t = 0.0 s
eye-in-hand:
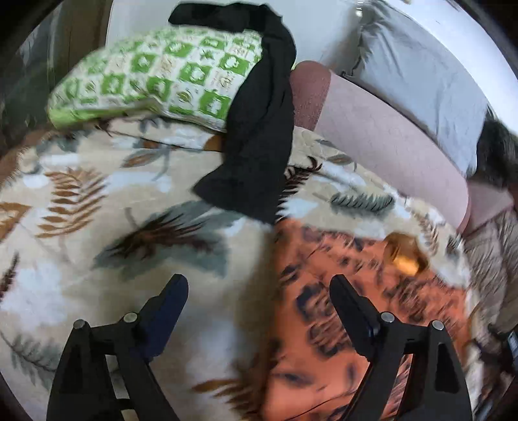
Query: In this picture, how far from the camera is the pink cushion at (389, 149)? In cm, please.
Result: 37.9 centimeters
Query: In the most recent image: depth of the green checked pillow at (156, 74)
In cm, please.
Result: 20.7 centimeters
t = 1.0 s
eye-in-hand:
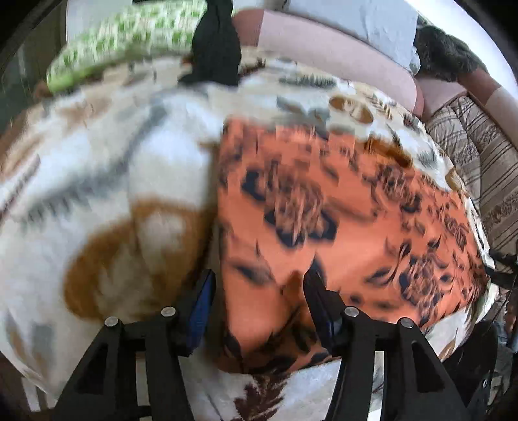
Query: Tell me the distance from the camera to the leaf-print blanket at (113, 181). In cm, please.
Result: 15.7 centimeters
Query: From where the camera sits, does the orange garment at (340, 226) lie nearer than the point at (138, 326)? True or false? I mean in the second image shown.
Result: False
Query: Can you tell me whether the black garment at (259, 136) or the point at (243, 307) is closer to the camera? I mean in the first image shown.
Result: The point at (243, 307)
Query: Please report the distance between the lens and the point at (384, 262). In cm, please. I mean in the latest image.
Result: 13.3 centimeters
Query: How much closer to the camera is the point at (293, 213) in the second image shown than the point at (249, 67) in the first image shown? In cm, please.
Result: 10.1 centimeters
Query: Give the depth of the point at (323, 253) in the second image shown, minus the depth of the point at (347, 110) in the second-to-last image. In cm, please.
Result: -23.6 centimeters
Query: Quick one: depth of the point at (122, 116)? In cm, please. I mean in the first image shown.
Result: 26.5 centimeters
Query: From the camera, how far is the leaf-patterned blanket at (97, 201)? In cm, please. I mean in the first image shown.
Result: 19.7 centimeters
